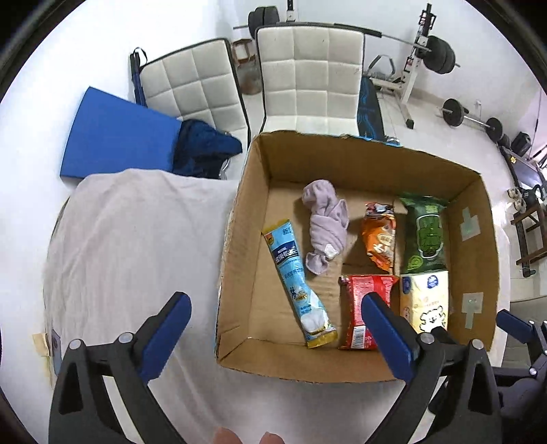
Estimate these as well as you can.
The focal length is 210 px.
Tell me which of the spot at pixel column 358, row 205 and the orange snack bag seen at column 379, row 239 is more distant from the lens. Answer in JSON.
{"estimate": "spot at pixel column 358, row 205"}
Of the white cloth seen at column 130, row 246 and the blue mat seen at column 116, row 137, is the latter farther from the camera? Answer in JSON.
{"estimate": true}
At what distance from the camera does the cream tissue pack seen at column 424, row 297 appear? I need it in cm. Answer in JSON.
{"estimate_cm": 20.0}
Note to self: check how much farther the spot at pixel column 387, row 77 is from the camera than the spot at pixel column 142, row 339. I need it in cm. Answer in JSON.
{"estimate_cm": 121.2}
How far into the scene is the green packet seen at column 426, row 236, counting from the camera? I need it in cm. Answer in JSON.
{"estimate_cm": 22.7}
